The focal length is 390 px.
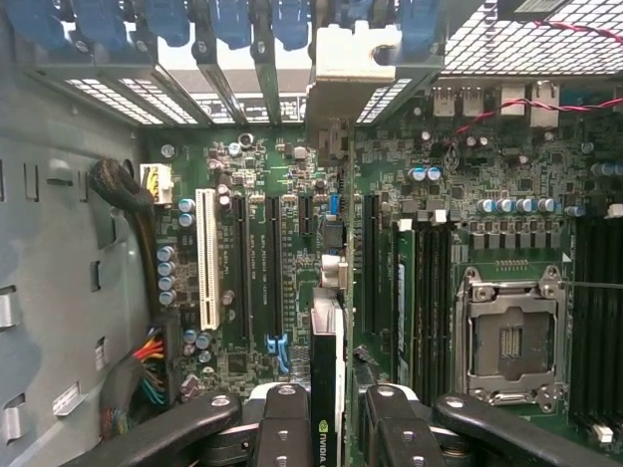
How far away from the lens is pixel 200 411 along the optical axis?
9.3 cm

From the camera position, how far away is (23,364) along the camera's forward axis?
136 mm

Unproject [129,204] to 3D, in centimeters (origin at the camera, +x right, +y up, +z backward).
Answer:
(-8.8, 1.4, -18.9)

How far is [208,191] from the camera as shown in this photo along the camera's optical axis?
23.7 centimetres

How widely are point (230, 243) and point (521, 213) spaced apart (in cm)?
19.0

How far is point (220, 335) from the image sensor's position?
25.1cm

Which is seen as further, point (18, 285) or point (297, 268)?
point (297, 268)

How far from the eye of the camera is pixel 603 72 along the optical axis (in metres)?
0.211

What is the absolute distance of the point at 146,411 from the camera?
0.214 meters

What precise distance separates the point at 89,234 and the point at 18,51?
3.18 inches

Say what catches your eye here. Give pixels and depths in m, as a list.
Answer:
- gpu (326,362): 0.118 m

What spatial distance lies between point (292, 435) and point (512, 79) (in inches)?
8.58

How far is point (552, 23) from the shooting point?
0.138 metres

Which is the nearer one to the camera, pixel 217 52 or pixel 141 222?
pixel 217 52

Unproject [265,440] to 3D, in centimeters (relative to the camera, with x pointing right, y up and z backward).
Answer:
(-1.0, -4.3, -8.1)

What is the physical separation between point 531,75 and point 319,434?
21.1cm

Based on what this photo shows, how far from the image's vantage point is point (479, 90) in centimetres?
23.1

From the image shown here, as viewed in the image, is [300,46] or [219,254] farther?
[219,254]
